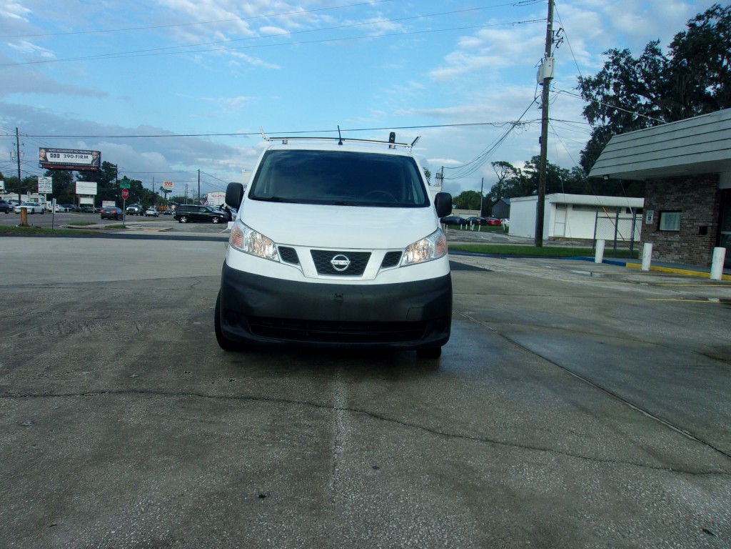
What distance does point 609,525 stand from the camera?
255cm

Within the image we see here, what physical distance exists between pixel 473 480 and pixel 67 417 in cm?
259

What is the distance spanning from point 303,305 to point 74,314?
4.18 meters

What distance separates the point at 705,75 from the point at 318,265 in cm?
4429

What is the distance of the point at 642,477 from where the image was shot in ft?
9.94

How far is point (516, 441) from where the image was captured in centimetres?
343

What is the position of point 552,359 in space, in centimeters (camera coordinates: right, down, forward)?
(185, 84, 548)

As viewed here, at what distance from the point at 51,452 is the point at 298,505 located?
1.50 meters

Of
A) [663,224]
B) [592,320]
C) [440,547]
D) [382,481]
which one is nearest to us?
[440,547]

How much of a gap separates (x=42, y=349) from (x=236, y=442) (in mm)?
3003

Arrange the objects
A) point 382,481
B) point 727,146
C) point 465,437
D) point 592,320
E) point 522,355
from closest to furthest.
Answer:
point 382,481 < point 465,437 < point 522,355 < point 592,320 < point 727,146

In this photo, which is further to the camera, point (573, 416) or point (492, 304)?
point (492, 304)

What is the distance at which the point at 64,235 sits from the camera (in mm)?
25859

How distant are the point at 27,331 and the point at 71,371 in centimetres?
179

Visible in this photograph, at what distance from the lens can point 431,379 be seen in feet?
15.2

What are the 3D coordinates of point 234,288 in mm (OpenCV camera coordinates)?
(-1018, 108, 4301)

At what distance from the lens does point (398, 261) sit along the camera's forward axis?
172 inches

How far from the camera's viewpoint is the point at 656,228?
21062 mm

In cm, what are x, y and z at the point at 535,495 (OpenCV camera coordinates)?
(86, 111, 279)

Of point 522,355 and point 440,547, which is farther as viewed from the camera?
point 522,355

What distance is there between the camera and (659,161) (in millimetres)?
17609

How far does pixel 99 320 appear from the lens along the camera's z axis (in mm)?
6551

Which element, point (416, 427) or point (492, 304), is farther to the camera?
point (492, 304)
